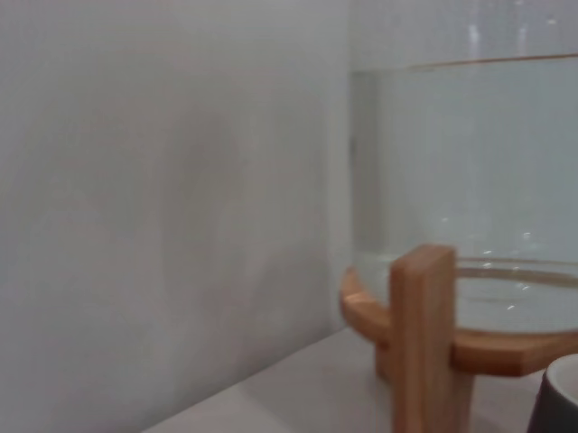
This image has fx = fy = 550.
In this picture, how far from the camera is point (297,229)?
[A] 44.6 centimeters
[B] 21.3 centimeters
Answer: A
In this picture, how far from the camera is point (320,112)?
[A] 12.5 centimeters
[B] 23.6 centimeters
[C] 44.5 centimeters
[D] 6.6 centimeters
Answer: C
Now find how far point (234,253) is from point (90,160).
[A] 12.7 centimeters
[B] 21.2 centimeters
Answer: A
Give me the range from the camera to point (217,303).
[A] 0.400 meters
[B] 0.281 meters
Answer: A
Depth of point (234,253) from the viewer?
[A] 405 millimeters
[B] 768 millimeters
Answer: A
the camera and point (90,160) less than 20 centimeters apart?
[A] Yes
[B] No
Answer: B
